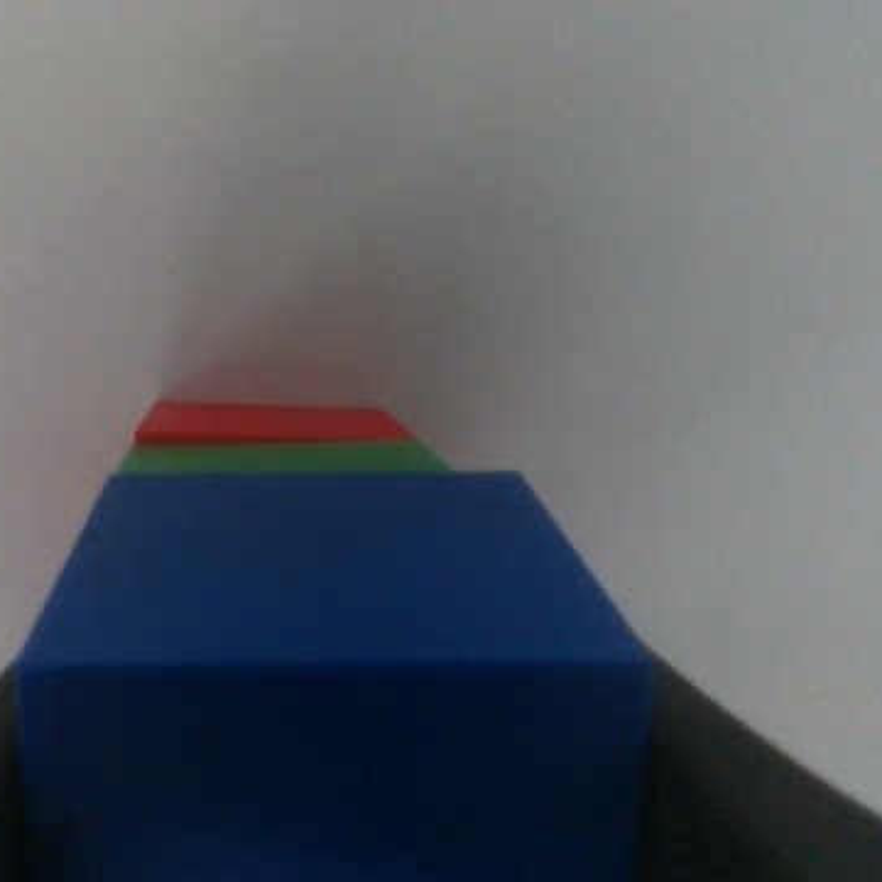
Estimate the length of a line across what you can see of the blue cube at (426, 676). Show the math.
Actual size: about 5.8 cm
Endpoints: (18, 680), (650, 675)
Size in pixels = sqrt((650 - 18)^2 + (680 - 675)^2) = 632 px
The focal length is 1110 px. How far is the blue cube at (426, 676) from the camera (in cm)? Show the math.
Depth = focal length * actual size / size in pixels = 1110 * 5.8 / 632 = 10.2 cm
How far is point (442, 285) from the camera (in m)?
0.247
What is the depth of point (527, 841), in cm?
10.6
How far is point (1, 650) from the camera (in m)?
0.245
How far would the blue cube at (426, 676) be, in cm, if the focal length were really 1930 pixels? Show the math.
Depth = focal length * actual size / size in pixels = 1930 * 5.8 / 632 = 17.7 cm
